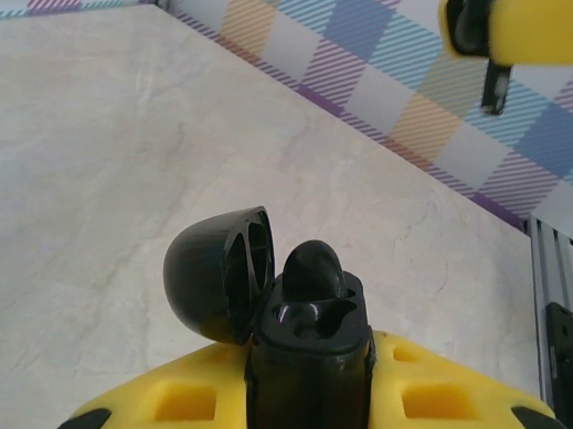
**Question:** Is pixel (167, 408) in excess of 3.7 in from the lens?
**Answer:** Nope.

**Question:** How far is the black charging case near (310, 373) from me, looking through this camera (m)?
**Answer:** 0.066 m.

